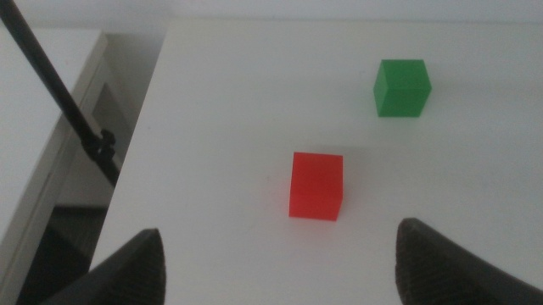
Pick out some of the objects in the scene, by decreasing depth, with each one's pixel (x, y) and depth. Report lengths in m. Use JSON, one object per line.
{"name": "black metal pole", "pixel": [101, 151], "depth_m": 0.473}
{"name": "green cube", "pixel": [402, 88], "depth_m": 0.423}
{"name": "red cube", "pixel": [316, 184], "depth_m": 0.357}

